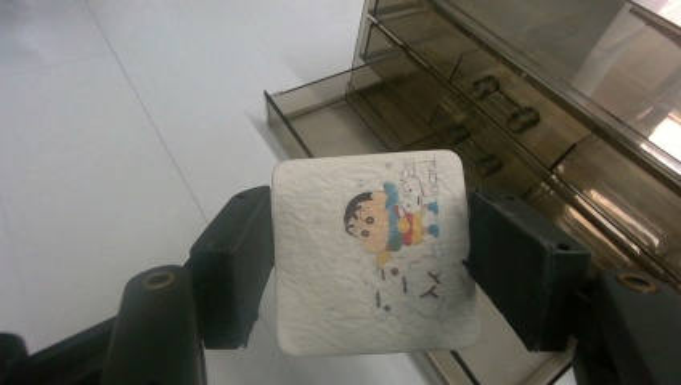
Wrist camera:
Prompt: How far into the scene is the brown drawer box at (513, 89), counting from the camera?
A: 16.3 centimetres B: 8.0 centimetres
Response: A

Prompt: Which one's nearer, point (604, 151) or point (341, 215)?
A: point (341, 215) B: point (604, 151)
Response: A

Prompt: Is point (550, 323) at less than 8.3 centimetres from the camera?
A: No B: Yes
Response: B

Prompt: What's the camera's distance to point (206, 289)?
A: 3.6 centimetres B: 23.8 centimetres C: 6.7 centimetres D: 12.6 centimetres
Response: C

